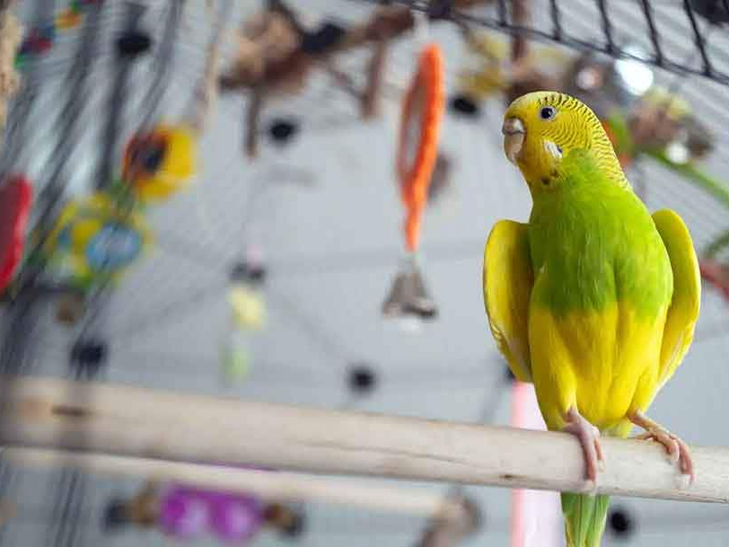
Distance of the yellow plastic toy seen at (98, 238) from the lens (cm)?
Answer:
Its depth is about 77.9 centimetres.
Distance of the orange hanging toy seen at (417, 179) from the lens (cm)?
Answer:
Its depth is about 68.7 centimetres.
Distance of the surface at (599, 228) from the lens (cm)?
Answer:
Its depth is about 42.3 centimetres.
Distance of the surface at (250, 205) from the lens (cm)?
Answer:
Its depth is about 104.2 centimetres.
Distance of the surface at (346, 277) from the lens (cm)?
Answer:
Its depth is about 103.8 centimetres.
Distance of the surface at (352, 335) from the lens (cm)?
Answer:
Its depth is about 103.9 centimetres.
